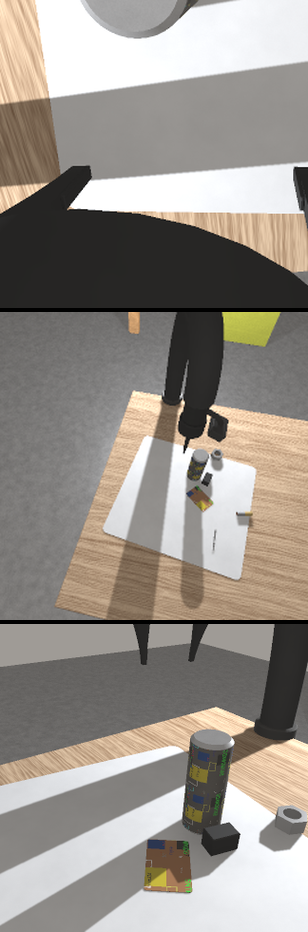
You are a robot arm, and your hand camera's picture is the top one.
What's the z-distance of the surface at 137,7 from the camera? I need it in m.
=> 0.170 metres.
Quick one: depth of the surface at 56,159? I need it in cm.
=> 38.6 centimetres.
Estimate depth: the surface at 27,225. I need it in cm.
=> 4.1 centimetres.
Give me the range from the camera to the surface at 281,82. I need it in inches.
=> 11.9 inches.
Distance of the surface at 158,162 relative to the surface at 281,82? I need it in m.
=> 0.140 metres.
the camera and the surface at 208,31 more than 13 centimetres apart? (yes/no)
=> Yes.
